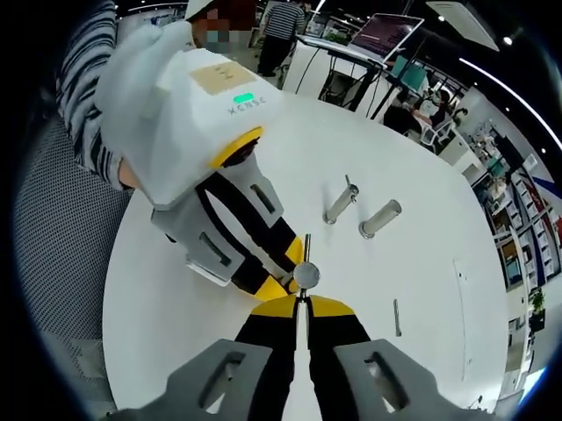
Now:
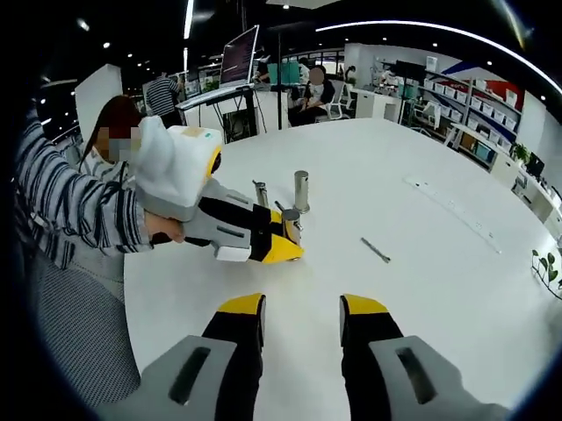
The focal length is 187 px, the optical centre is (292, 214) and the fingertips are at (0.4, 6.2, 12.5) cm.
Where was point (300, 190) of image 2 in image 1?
[380, 218]
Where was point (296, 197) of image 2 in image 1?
[371, 220]
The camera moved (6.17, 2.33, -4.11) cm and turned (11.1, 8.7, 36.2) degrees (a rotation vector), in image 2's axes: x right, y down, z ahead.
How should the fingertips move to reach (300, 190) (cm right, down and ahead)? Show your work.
In image 1: (380, 218)
Lens distortion: too large to triangulate
Depth by eye ≈ 26.1 cm
Right of the camera = (x - centre x) × depth / focal length = (300 - 292) × 26.1 / 187 = 1.1 cm
Down from the camera = (y - centre y) × depth / focal length = (190 - 214) × 26.1 / 187 = -3.3 cm
From the fingertips = (right, down, depth) - fingertips = (1.1, -3.3, 26.1) - (0.4, 6.2, 12.5) = (0.7, -9.5, 13.6) cm
Between the fingers? no
